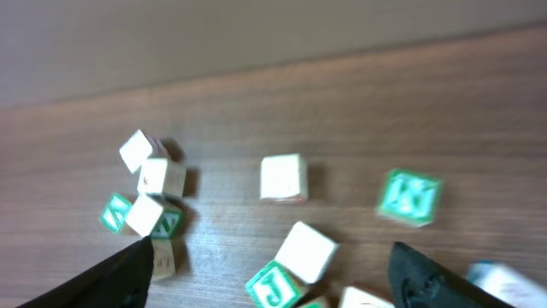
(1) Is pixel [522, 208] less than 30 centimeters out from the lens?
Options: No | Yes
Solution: Yes
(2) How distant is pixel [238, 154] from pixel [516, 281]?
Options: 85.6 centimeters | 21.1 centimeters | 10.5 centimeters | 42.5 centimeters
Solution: 21.1 centimeters
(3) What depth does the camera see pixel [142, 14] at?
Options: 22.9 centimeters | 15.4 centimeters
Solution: 22.9 centimeters
